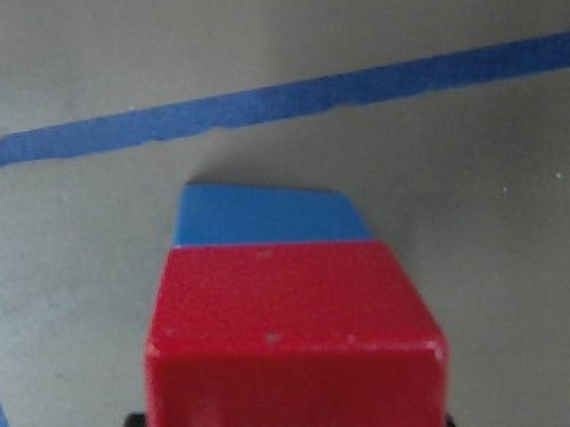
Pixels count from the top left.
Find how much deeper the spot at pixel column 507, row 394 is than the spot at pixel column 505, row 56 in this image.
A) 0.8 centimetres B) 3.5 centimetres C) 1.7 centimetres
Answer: B
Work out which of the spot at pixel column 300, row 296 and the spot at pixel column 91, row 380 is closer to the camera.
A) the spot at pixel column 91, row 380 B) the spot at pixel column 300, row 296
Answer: B
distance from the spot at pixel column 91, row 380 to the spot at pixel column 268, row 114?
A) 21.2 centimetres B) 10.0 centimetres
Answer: B
